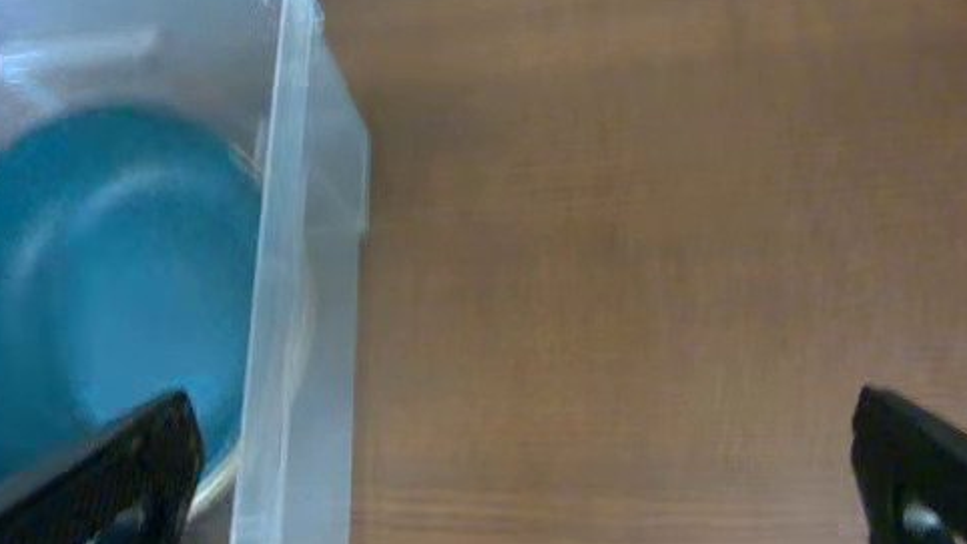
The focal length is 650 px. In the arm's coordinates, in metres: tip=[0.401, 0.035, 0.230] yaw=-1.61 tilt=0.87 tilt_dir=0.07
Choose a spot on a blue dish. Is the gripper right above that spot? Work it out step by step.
Blue dish: at (79, 304)
Spot straight below the gripper: (577, 470)
Gap right in the image ≈ -0.263 m
Gap up in the image ≈ 0.080 m
Image right, in the arm's axes = (cos(yaw), sin(yaw)) = (cos(-1.61), sin(-1.61)) = (-0.039, -0.999)
Image up, in the arm's axes = (-sin(yaw), cos(yaw)) = (0.999, -0.039)
Move = gap right · image right + gap up · image up = -0.263 · (-0.039, -0.999) + 0.080 · (0.999, -0.039) = (0.090, 0.260) m
Target = tip + move = (0.401, 0.035) + (0.090, 0.260) = (0.491, 0.295) m
Length of the move = √(0.090² + 0.260²) = 0.275 m
Lined up (within 0.02 m)? 0.275 ≥ 0.02, so no
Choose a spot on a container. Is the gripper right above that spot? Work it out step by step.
Container: at (177, 27)
Spot straight below the gripper: (577, 470)
Gap right in the image ≈ -0.185 m
Gap up in the image ≈ 0.197 m
Image right, in the arm's axes = (cos(yaw), sin(yaw)) = (cos(-1.61), sin(-1.61)) = (-0.039, -0.999)
Image up, in the arm's axes = (-sin(yaw), cos(yaw)) = (0.999, -0.039)
Move = gap right · image right + gap up · image up = -0.185 · (-0.039, -0.999) + 0.197 · (0.999, -0.039) = (0.204, 0.177) m
Target = tip + move = (0.401, 0.035) + (0.204, 0.177) = (0.605, 0.212) m
Length of the move = √(0.204² + 0.177²) = 0.270 m
Lined up (within 0.02 m)? 0.270 ≥ 0.02, so no
